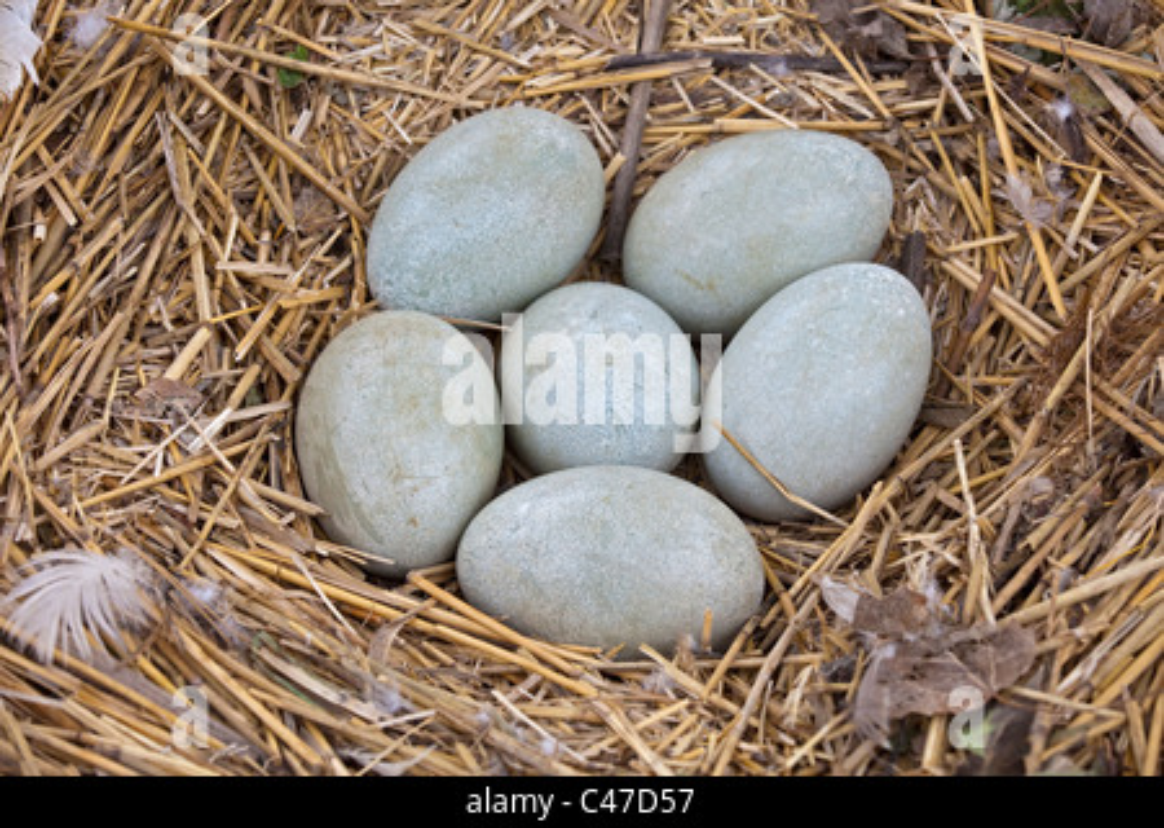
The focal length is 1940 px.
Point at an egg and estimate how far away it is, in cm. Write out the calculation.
Pixel: (611, 560)
Edges: (459, 549), (761, 573)
Apparent size = √((761 - 459)² + (573 - 549)²) = 303 px
True size ≈ 11.4 cm
Depth = focal length × true size / apparent size = 1940 × 11.4 / 303 = 73.0 cm
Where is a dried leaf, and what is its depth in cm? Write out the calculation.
Pixel: (924, 655)
Edges: (826, 601), (1020, 676)
Apparent size = √((1020 - 826)² + (676 - 601)²) = 208 px
True size ≈ 7.0 cm
Depth = focal length × true size / apparent size = 1940 × 7.0 / 208 = 65.3 cm
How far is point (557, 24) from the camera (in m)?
0.87
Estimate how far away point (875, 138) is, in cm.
84.3
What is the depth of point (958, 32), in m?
0.83
